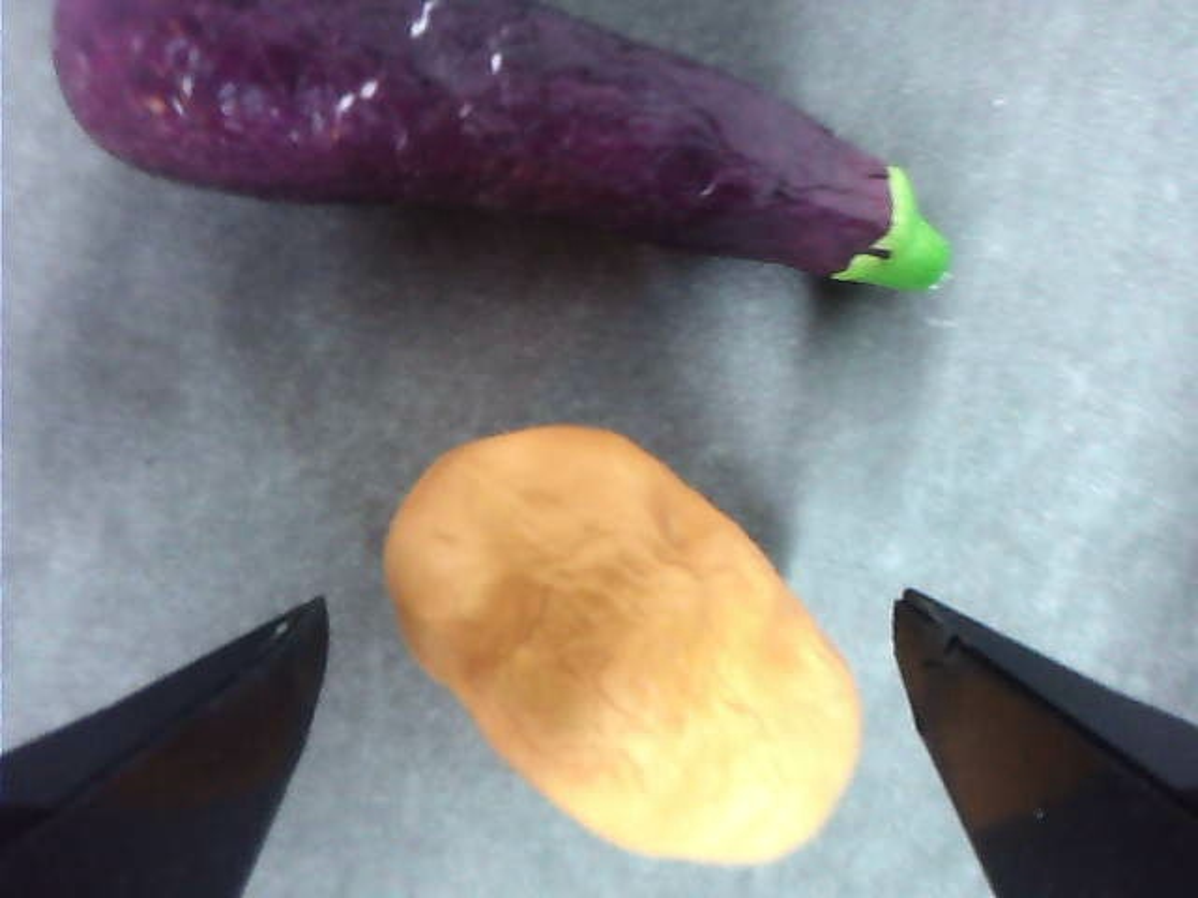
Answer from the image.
the potato physical width:
2 inches
the potato length:
4 inches
the potato z distance from camera:
5 inches
range the purple eggplant located at column 467, row 124 to the potato located at column 628, row 648:
3 inches
